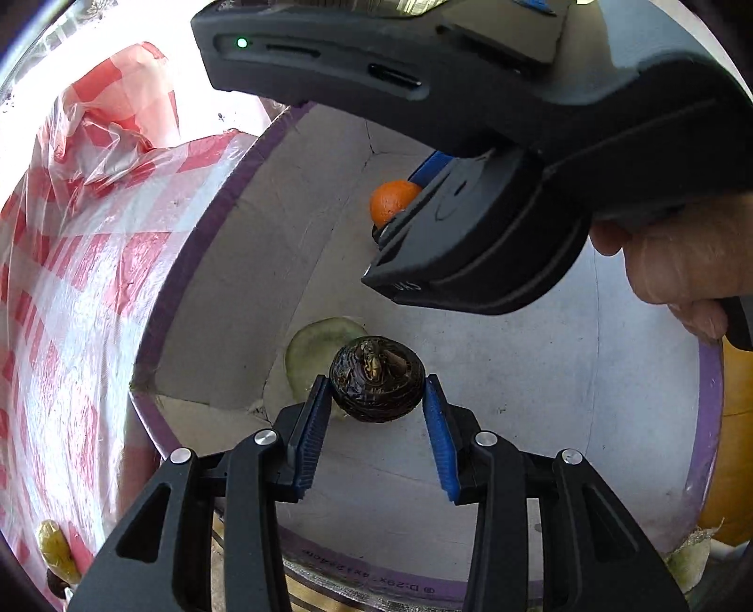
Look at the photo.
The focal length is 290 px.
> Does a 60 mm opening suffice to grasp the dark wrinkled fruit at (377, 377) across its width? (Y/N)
Y
